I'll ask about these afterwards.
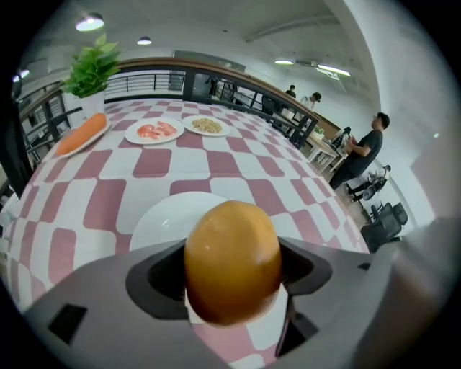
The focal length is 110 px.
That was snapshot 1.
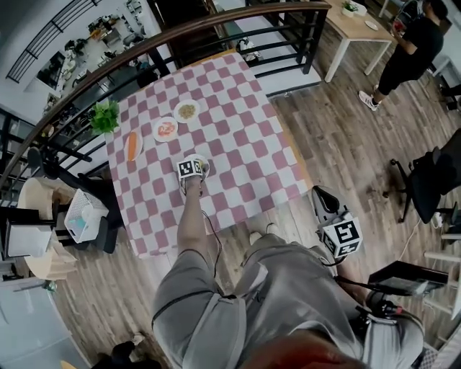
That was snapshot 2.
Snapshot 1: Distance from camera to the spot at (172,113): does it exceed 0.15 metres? Yes
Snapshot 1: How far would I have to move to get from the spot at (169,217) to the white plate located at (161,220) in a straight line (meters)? 0.010 metres
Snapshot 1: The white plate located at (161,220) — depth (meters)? 0.124 metres
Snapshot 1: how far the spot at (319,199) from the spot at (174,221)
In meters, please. 0.364 metres
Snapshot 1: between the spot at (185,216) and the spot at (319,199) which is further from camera The spot at (319,199)
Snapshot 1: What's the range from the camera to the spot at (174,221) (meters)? 0.129 metres
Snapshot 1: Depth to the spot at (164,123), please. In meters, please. 0.267 metres
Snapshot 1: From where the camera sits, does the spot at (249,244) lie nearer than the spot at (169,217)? Yes
